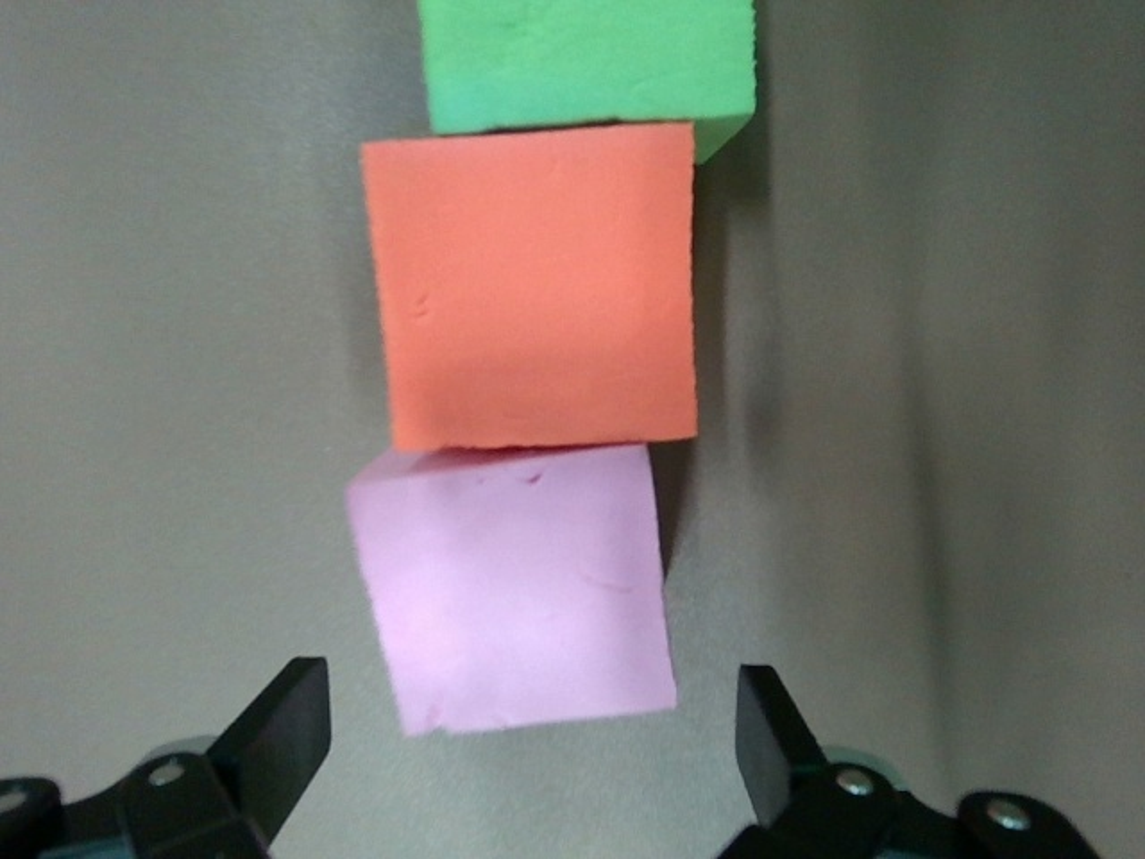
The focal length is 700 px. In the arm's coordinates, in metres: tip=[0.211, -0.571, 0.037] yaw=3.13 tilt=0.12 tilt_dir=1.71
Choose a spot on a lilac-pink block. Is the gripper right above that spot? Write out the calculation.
Lilac-pink block: pixel (514, 573)
Going straight down, the gripper lands at: (540, 613)
Gap right in the image ≈ -0.002 m
Gap up in the image ≈ 0.039 m
Image right, in the arm's axes = (cos(yaw), sin(yaw)) = (cos(3.13), sin(3.13)) = (-1.000, 0.012)
Image up, in the arm's axes = (-sin(yaw), cos(yaw)) = (-0.012, -1.000)
Move = gap right · image right + gap up · image up = -0.002 · (-1.000, 0.012) + 0.039 · (-0.012, -1.000) = (0.002, -0.039) m
Target = tip + move = (0.211, -0.571) + (0.002, -0.039) = (0.213, -0.610) m
Length of the move = √(0.002² + (-0.039)²) = 0.039 m
Lined up (within 0.02 m)? 0.039 ≥ 0.02, so no
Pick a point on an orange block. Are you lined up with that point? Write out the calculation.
Orange block: pixel (534, 251)
Going straight down, the gripper lands at: (540, 613)
Gap right in the image ≈ 0.004 m
Gap up in the image ≈ 0.101 m
Image right, in the arm's axes = (cos(yaw), sin(yaw)) = (cos(3.13), sin(3.13)) = (-1.000, 0.012)
Image up, in the arm's axes = (-sin(yaw), cos(yaw)) = (-0.012, -1.000)
Move = gap right · image right + gap up · image up = 0.004 · (-1.000, 0.012) + 0.101 · (-0.012, -1.000) = (-0.005, -0.101) m
Target = tip + move = (0.211, -0.571) + (-0.005, -0.101) = (0.206, -0.672) m
Length of the move = √((-0.005)² + (-0.101)²) = 0.101 m
Lined up (within 0.02 m)? 0.101 ≥ 0.02, so no
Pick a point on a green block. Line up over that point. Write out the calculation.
Green block: pixel (510, 63)
Going straight down, the gripper lands at: (540, 613)
Gap right in the image ≈ 0.000 m
Gap up in the image ≈ 0.134 m
Image right, in the arm's axes = (cos(yaw), sin(yaw)) = (cos(3.13), sin(3.13)) = (-1.000, 0.012)
Image up, in the arm's axes = (-sin(yaw), cos(yaw)) = (-0.012, -1.000)
Move = gap right · image right + gap up · image up = 0.000 · (-1.000, 0.012) + 0.134 · (-0.012, -1.000) = (-0.002, -0.134) m
Target = tip + move = (0.211, -0.571) + (-0.002, -0.134) = (0.209, -0.705) m
Length of the move = √((-0.002)² + (-0.134)²) = 0.134 m
Already lined up (within 0.02 m)? 0.134 ≥ 0.02, so no
